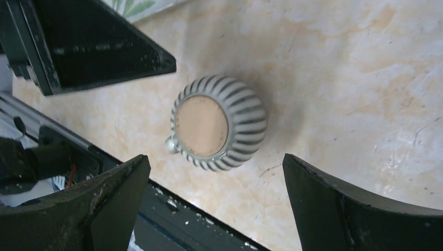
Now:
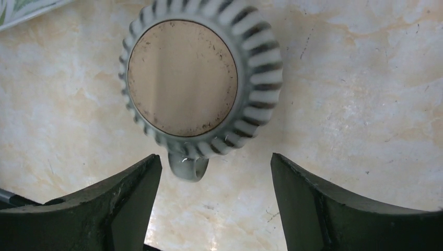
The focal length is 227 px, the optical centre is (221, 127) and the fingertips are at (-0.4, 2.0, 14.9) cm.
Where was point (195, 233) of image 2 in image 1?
[205, 183]
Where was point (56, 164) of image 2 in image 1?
[122, 123]
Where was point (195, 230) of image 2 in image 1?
[205, 181]
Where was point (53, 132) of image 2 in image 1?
[125, 99]
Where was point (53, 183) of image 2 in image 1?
[117, 137]
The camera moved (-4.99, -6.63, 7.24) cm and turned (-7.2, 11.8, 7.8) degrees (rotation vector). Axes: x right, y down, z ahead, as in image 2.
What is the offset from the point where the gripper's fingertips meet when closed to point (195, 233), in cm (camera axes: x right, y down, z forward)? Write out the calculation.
In image 1: (205, 183)
Lens distortion: small
Corrected for the turn = (205, 183) rotated by (7.2, -11.8, -7.8) degrees = (164, 160)
Disparity in y = 160 - 233 = -73 px
Pixels from centre = 160 - 127 = 33 px
Depth = (focal length · move down - pixels from centre · move ahead) / disparity = (227 · (-6.63) - 33 · 7.24) / (-73) = (-1505.01 - 238.92) / (-73) = -1743.93 / (-73) = 23.9 cm
Right of the camera = (x - centre x) · depth / focal length = (195 - 221) · 23.9 / 227 = -2.7 cm
Down from the camera = (y - centre y) · depth / focal length = (233 - 127) · 23.9 / 227 = 11.2 cm
From the fingertips = (right, down, depth) - fingertips = (-2.7, 11.2, 23.9) - (-0.4, 2.0, 14.9) = (-2.3, 9.2, 9.0) cm
Would closing now pinch that exact spot? no
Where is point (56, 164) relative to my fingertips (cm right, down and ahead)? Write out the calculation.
In image 1: (122, 123)
Lens distortion: small
Corrected for the turn = (122, 123) rotated by (7.2, -11.8, -7.8) degrees = (57, 111)
Disparity in y = 111 - 164 = -53 px
Pixels from centre = 111 - 127 = -16 px
Depth = (focal length · move down - pixels from centre · move ahead) / disparity = (227 · (-6.63) - (-16) · 7.24) / (-53) = (-1505.01 - (-115.84)) / (-53) = -1389.17 / (-53) = 26.2 cm
Right of the camera ≈ -19.4 cm
Down from the camera ≈ 4.4 cm
From the fingertips = (right, down, depth) - fingertips = (-19.4, 4.4, 26.2) - (-0.4, 2.0, 14.9) = (-19.0, 2.4, 11.3) cm
Would closing now pinch that exact spot? no
